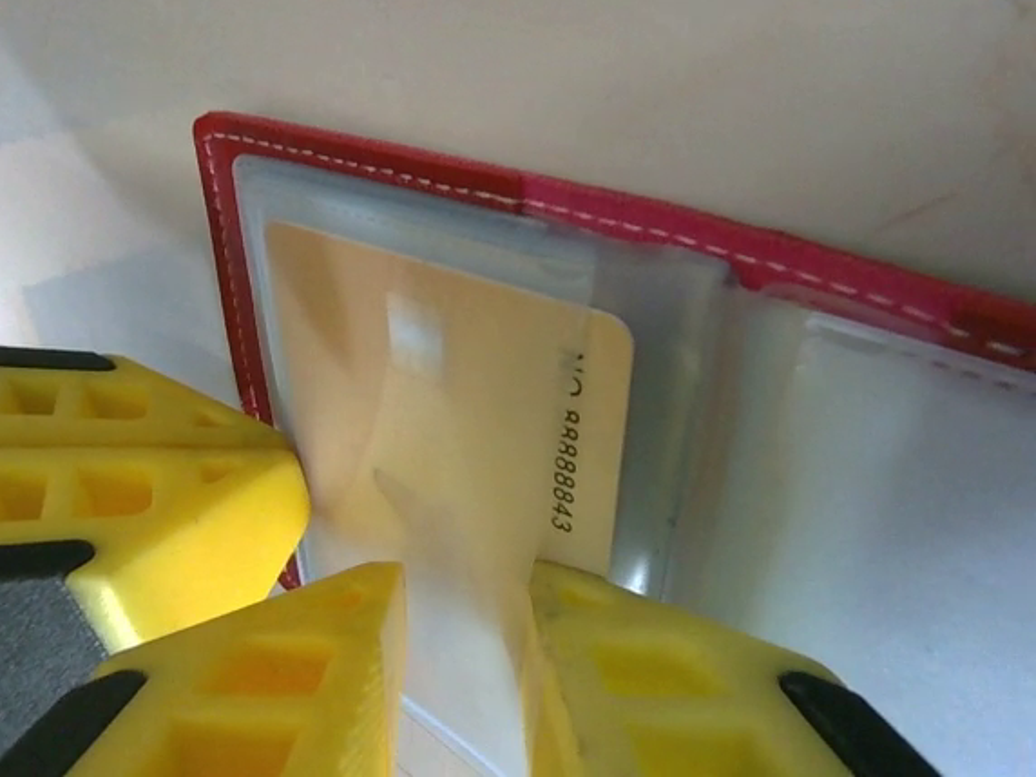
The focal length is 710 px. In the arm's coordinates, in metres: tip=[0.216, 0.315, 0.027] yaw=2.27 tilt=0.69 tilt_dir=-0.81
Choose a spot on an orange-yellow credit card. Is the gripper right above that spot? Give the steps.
Orange-yellow credit card: at (422, 433)
Where the gripper would land: (487, 574)
Error right in the image ≈ -0.012 m
Error up in the image ≈ 0.018 m
Image right, in the arm's axes = (cos(yaw), sin(yaw)) = (cos(2.27), sin(2.27)) = (-0.644, 0.765)
Image up, in the arm's axes = (-sin(yaw), cos(yaw)) = (-0.765, -0.644)
Move = error right × image right + error up × image up = -0.012 × (-0.644, 0.765) + 0.018 × (-0.765, -0.644) = (-0.006, -0.021) m
Target = tip + move = (0.216, 0.315) + (-0.006, -0.021) = (0.210, 0.294) m
Distance to move = √((-0.006)² + (-0.021)²) = 0.022 m
Lined up (within 0.02 m)? 0.022 ≥ 0.02, so no
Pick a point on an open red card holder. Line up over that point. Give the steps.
Open red card holder: at (656, 234)
Where the gripper would land: (487, 574)
Error right in the image ≈ 0.013 m
Error up in the image ≈ 0.050 m
Image right, in the arm's axes = (cos(yaw), sin(yaw)) = (cos(2.27), sin(2.27)) = (-0.644, 0.765)
Image up, in the arm's axes = (-sin(yaw), cos(yaw)) = (-0.765, -0.644)
Move = error right × image right + error up × image up = 0.013 × (-0.644, 0.765) + 0.050 × (-0.765, -0.644) = (-0.047, -0.022) m
Target = tip + move = (0.216, 0.315) + (-0.047, -0.022) = (0.169, 0.293) m
Distance to move = √((-0.047)² + (-0.022)²) = 0.052 m
Already lined up (within 0.02 m)? 0.052 ≥ 0.02, so no
